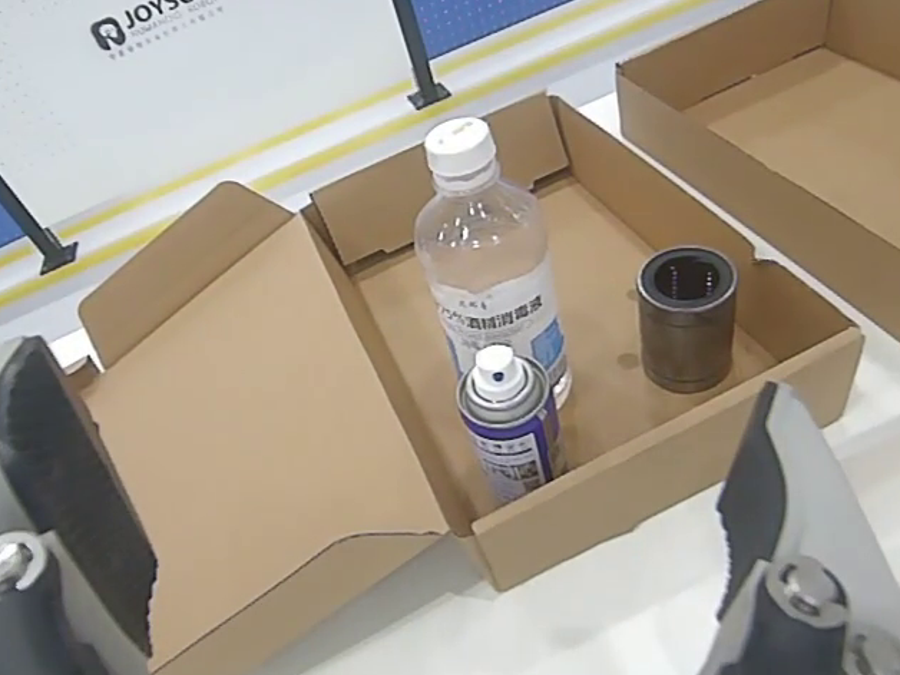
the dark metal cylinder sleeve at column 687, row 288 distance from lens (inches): 15.1
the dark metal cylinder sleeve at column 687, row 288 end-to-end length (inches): 3.2
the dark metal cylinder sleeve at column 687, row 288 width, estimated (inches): 1.9
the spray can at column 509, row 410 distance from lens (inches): 11.9
